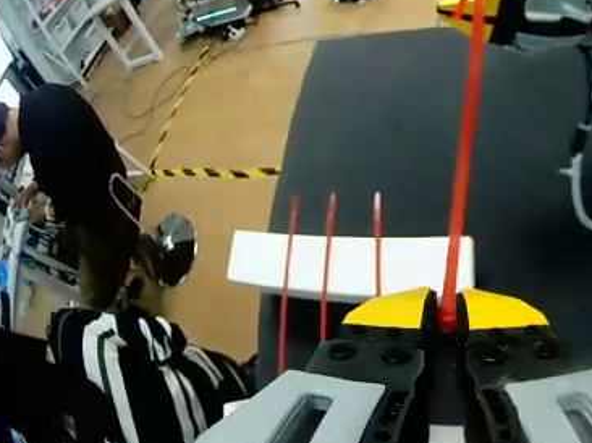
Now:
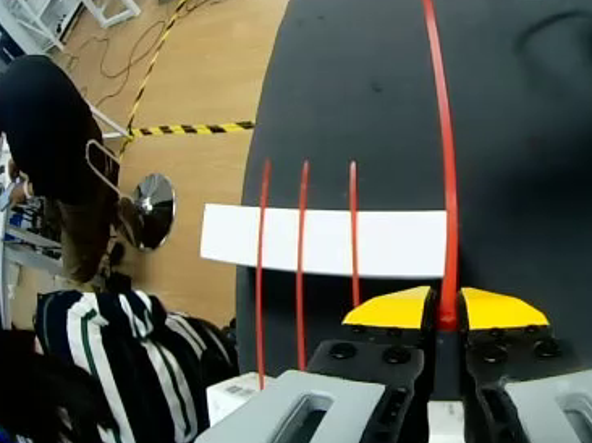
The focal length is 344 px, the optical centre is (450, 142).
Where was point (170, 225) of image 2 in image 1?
[191, 264]
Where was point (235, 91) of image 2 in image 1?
[257, 138]
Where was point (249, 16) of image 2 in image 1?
[272, 67]
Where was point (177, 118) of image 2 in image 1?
[200, 162]
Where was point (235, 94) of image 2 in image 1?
[257, 141]
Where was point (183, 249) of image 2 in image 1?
[203, 288]
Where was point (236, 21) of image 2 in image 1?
[259, 71]
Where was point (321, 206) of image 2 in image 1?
[347, 233]
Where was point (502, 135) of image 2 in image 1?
[517, 169]
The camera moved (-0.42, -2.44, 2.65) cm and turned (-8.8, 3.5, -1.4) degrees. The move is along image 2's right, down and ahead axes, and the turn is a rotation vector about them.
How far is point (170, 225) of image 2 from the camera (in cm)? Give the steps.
Match in image 1: (191, 264)
Lens distortion: too large to triangulate
Depth by eye ≈ 112.9 cm
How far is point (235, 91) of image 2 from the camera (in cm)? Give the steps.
Match in image 1: (257, 138)
Lens distortion: too large to triangulate
Depth by eye ≈ 140.8 cm
